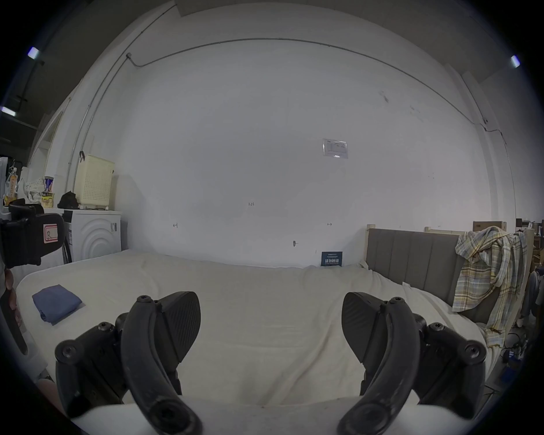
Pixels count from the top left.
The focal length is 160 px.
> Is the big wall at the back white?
Yes, the back wall is white.
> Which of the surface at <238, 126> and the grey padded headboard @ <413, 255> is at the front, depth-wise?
The grey padded headboard @ <413, 255>.
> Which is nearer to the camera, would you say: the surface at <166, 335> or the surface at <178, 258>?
The surface at <166, 335>, I think.
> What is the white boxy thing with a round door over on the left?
It looks like a front-loading washing machine.
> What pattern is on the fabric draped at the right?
Plaid checks
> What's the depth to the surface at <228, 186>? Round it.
It's roughly 4 feet from the lens.
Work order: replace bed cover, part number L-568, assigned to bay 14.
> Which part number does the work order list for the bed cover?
L-568
